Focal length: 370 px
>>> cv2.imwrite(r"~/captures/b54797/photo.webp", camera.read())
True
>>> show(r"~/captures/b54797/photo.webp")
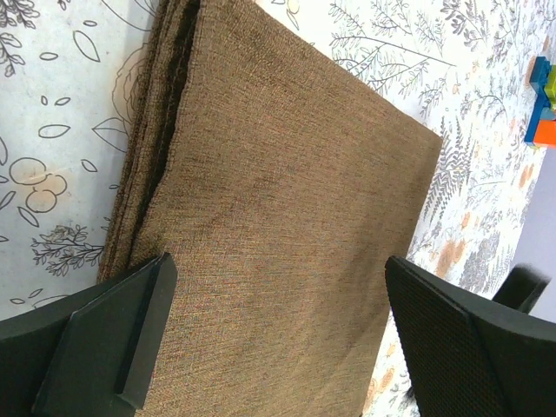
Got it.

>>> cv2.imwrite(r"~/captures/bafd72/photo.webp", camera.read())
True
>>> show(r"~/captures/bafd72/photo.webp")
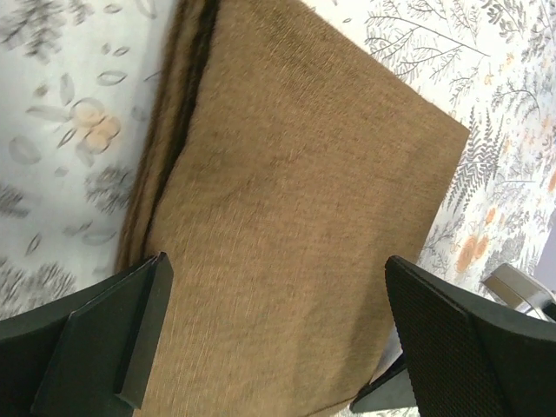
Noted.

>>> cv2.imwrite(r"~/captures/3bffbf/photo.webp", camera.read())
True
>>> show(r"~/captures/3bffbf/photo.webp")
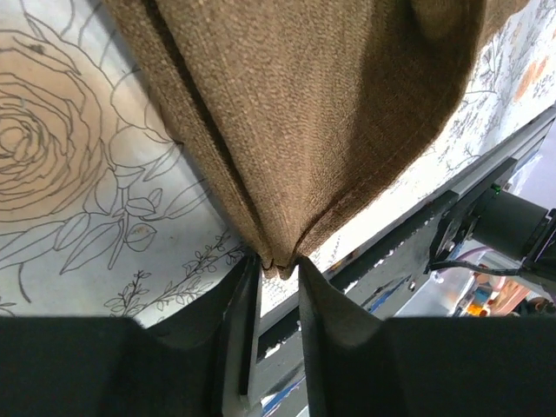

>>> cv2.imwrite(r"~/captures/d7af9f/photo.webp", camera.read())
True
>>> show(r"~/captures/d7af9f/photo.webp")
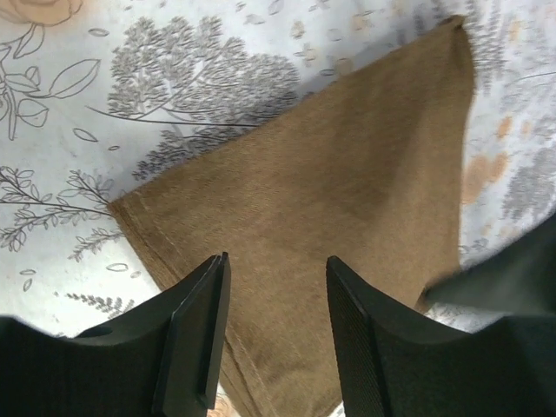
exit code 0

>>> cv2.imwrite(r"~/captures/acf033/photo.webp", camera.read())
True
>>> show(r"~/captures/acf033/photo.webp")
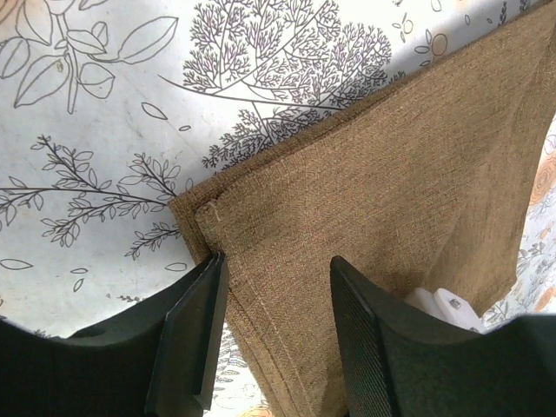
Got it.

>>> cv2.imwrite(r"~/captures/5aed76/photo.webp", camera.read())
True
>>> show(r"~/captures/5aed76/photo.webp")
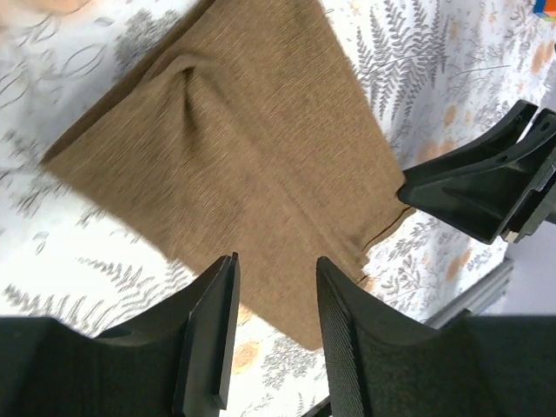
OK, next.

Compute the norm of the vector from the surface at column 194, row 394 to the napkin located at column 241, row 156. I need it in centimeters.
It's about 14.3 centimeters.
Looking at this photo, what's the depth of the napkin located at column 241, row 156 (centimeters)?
20.2 centimeters or so.
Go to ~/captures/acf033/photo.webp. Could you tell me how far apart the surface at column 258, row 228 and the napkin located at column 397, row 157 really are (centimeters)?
That's roughly 8.0 centimeters.
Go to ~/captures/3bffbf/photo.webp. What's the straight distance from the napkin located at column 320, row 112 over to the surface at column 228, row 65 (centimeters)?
~4.7 centimeters
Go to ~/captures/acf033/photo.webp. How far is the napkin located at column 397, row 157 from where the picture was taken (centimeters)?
Estimated at 18.2 centimeters.
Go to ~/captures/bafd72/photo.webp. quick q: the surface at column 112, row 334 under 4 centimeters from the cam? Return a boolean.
False
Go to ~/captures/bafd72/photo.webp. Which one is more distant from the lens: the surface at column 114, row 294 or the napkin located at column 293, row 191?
The napkin located at column 293, row 191 is the more distant one.
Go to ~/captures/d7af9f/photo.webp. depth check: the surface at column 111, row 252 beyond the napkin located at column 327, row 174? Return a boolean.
False
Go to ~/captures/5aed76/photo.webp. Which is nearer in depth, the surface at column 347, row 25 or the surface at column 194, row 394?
I'd say the surface at column 194, row 394.
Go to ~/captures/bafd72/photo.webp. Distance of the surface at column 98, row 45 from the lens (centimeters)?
That's 12.1 centimeters.
